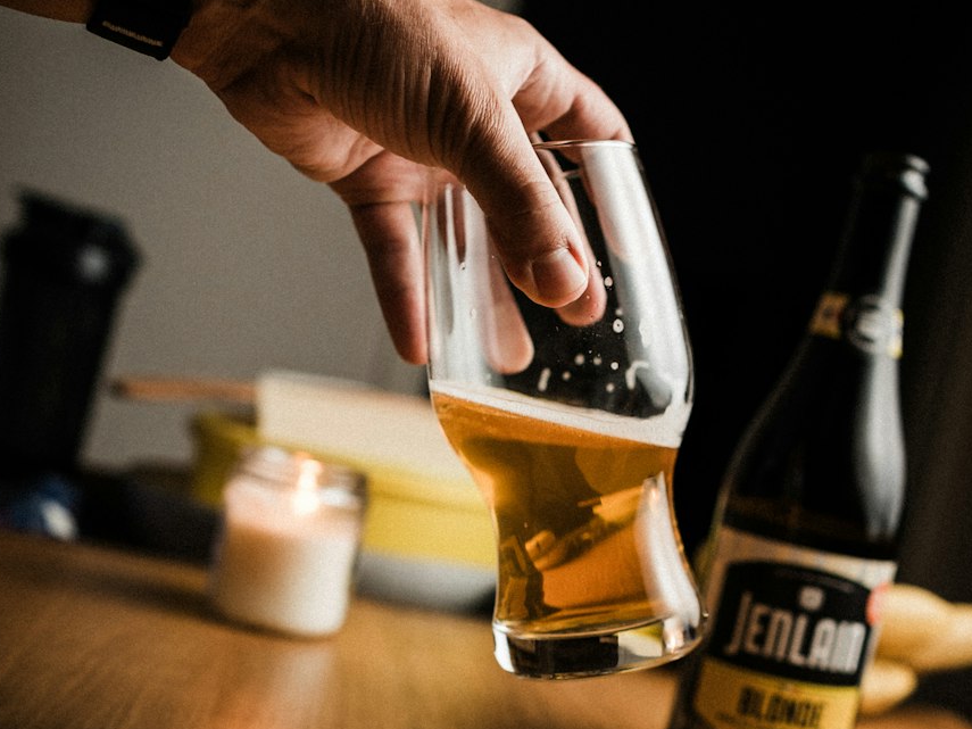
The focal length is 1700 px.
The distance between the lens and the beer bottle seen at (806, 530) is 0.702 metres.
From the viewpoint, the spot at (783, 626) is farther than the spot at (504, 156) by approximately 0.098 metres.
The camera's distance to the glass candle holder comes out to 0.729 metres.
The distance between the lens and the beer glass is 0.518 metres.
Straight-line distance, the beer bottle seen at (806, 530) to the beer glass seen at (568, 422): 0.215 metres.
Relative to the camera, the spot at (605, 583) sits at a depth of 0.532 metres.
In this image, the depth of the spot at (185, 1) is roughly 0.571 metres.
